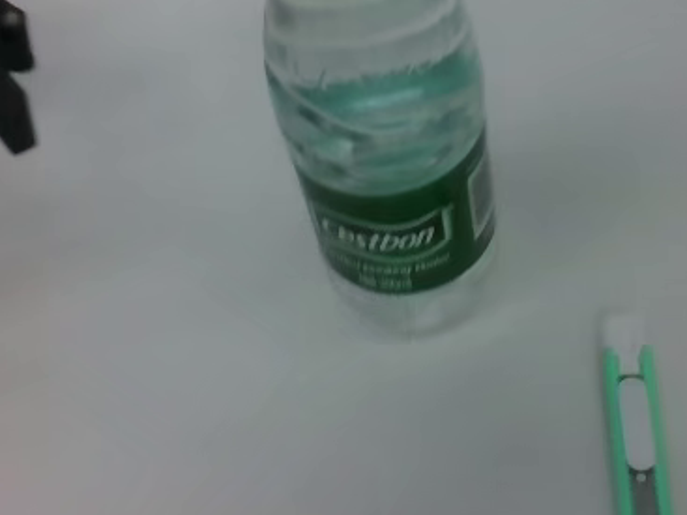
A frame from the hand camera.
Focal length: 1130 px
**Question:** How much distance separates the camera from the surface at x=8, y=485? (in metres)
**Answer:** 0.369 m

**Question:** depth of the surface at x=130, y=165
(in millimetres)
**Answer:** 435 mm

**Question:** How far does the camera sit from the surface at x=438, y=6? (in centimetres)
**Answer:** 27.3 cm

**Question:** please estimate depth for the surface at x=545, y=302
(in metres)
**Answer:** 0.373 m

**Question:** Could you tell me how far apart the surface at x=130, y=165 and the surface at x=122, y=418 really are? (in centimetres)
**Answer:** 10.5 cm

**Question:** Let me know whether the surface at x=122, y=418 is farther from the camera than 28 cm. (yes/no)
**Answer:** yes

